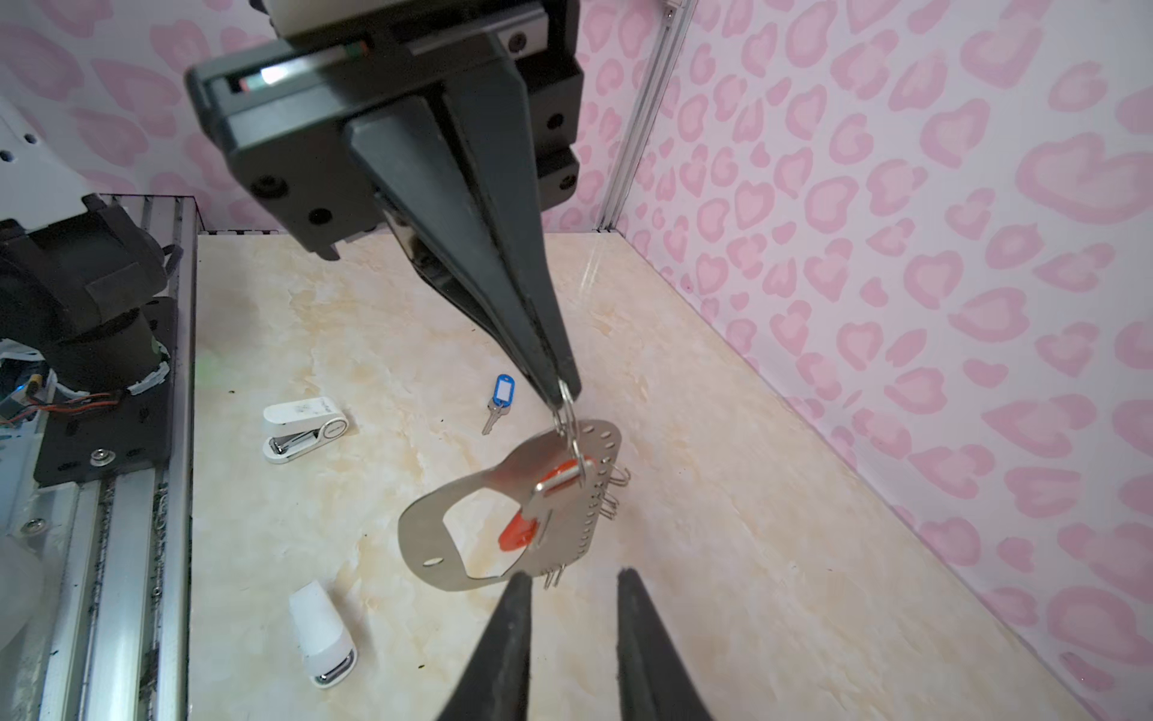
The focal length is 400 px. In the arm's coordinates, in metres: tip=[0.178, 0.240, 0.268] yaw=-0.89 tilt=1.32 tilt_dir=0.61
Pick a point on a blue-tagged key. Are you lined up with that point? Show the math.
Blue-tagged key: at (500, 400)
Where the gripper would land, going straight down: below the image
Gap right in the image ≈ -0.011 m
Gap up in the image ≈ 0.285 m
Image right, in the arm's axes = (cos(yaw), sin(yaw)) = (cos(-0.89), sin(-0.89)) = (0.629, -0.777)
Image up, in the arm's axes = (-sin(yaw), cos(yaw)) = (0.777, 0.629)
Move = gap right × image right + gap up × image up = -0.011 × (0.629, -0.777) + 0.285 × (0.777, 0.629) = (0.215, 0.188) m
Target = tip + move = (0.178, 0.240) + (0.215, 0.188) = (0.393, 0.428) m
Length of the move = √(0.215² + 0.188²) = 0.286 m
Lined up (within 0.02 m)? 0.286 ≥ 0.02, so no
